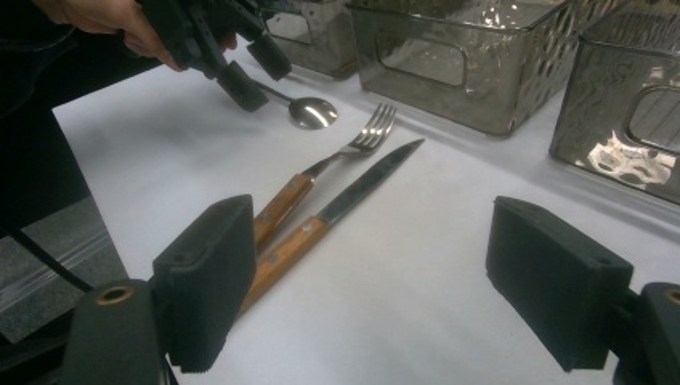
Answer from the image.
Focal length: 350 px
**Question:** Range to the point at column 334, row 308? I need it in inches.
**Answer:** 6.9 in

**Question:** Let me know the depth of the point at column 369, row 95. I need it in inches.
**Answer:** 12.8 in

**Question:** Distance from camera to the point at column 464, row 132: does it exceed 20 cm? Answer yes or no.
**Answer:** Yes

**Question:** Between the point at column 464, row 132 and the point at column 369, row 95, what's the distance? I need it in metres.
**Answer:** 0.103 m

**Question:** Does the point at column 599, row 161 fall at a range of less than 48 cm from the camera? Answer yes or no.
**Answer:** Yes

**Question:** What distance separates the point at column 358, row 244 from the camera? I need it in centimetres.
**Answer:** 20.3 cm

